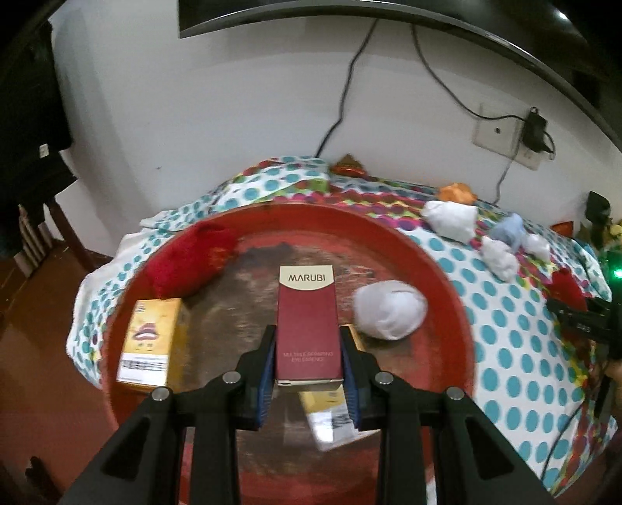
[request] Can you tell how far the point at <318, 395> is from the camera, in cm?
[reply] About 14.1 cm
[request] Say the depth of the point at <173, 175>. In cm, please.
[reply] About 54.0 cm
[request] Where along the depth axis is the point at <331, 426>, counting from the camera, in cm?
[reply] About 12.6 cm
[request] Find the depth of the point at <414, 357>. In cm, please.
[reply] About 18.6 cm
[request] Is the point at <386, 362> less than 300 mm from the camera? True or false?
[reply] True
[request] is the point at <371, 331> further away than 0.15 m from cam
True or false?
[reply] True
